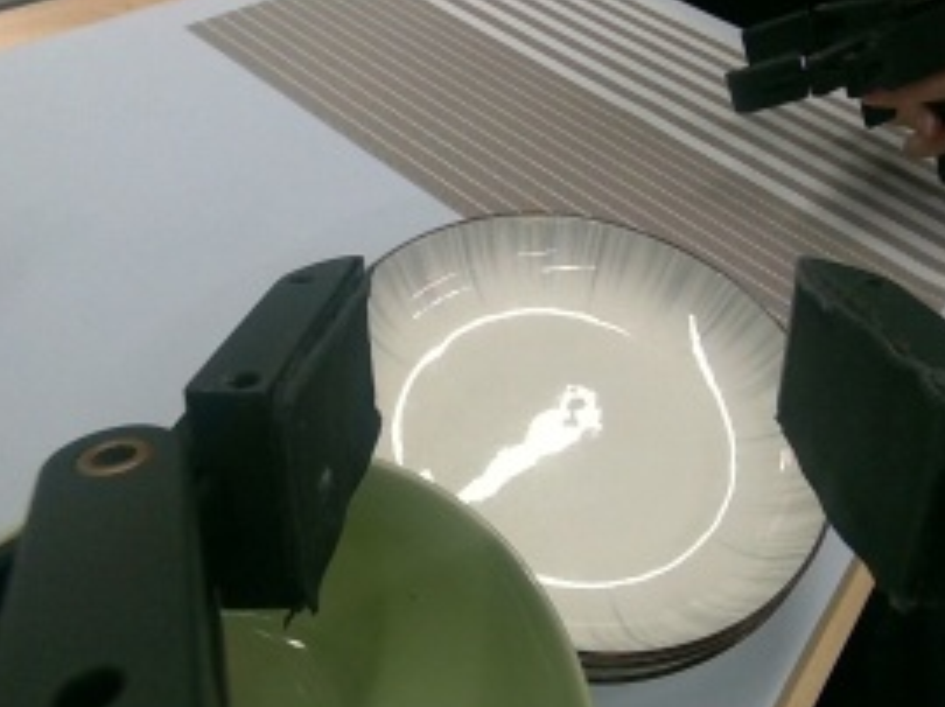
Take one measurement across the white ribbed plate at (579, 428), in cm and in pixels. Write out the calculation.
True size ≈ 18.1 cm
Edge pixels: (422, 239), (785, 589)
Size in pixels = sqrt((785 - 422)^2 + (589 - 239)^2) = 504 px
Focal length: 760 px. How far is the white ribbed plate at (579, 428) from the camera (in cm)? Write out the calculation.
Depth = focal length * true size / size in pixels = 760 * 18.1 / 504 = 27.3 cm
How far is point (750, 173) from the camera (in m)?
0.447
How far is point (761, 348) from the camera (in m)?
0.303
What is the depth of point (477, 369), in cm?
30.4
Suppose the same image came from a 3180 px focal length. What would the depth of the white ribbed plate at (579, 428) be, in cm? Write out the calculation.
Depth = focal length * true size / size in pixels = 3180 * 18.1 / 504 = 114.2 cm
